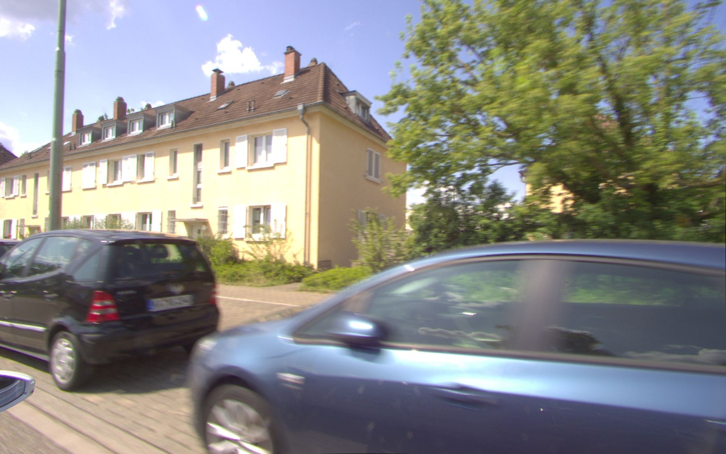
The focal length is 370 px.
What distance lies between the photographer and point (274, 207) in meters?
14.8

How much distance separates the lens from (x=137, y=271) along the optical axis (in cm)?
441

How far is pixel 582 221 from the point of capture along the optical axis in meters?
9.19

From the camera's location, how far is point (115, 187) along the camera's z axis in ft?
66.7

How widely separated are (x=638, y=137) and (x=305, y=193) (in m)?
10.5

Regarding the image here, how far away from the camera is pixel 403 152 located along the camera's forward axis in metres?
11.9

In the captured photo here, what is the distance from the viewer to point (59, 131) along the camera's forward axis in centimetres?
1256

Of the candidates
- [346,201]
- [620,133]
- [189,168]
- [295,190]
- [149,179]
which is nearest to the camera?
[620,133]

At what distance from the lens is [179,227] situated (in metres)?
17.6

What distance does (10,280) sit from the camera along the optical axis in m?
4.47

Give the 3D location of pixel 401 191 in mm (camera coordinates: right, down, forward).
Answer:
(1122, -1209, 11010)

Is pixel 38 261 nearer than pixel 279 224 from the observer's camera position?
Yes

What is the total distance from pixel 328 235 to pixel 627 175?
969cm

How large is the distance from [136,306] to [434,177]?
959cm

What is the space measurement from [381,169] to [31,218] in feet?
79.3

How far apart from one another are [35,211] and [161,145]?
44.9 ft

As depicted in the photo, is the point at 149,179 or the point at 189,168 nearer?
the point at 189,168

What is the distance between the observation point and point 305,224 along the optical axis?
14.0 metres

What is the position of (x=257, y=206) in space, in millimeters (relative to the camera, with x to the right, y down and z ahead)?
(-4451, -1106, 15607)

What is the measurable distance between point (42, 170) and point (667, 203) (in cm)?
3277

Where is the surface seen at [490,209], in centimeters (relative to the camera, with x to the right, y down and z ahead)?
(354, -66, 1038)

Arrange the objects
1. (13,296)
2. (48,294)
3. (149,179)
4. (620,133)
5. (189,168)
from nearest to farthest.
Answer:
(48,294) < (13,296) < (620,133) < (189,168) < (149,179)

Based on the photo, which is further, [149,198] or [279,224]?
[149,198]
